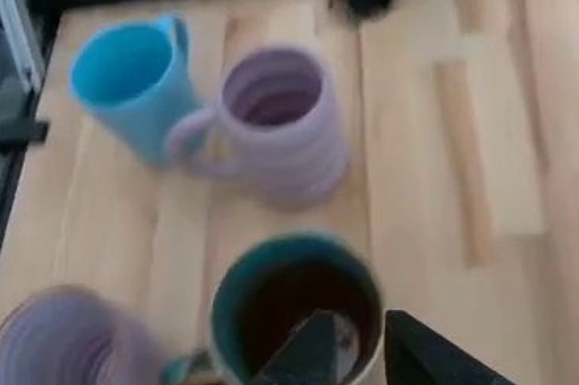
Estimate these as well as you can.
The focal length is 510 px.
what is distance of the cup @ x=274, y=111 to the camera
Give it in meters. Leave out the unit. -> 0.398
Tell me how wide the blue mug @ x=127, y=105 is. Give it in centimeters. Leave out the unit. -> 8.5
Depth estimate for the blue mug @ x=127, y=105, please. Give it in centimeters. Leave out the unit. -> 37.8
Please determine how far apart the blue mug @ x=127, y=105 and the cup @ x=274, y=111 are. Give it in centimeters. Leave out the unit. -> 11.0
